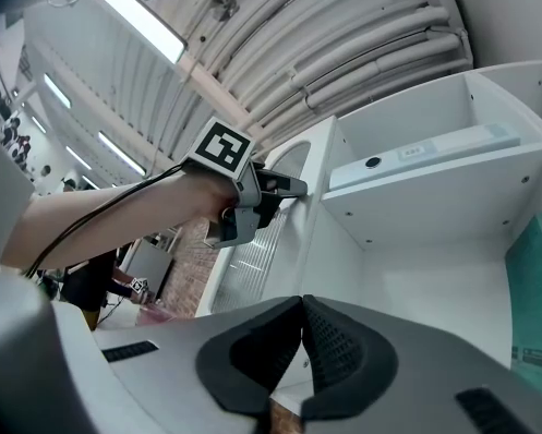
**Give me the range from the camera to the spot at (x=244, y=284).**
About 335 millimetres.

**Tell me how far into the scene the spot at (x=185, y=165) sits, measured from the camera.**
I'd say 205 millimetres.

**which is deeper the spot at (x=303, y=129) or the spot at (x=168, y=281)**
It's the spot at (x=168, y=281).

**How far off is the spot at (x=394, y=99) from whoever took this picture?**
Estimated at 326 millimetres.

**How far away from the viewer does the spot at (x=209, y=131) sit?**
I'd estimate 196 millimetres.

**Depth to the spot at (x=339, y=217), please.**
It's about 339 millimetres away.

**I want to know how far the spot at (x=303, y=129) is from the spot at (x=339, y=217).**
Straight line: 1151 millimetres.

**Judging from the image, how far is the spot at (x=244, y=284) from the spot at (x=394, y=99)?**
Around 626 millimetres.

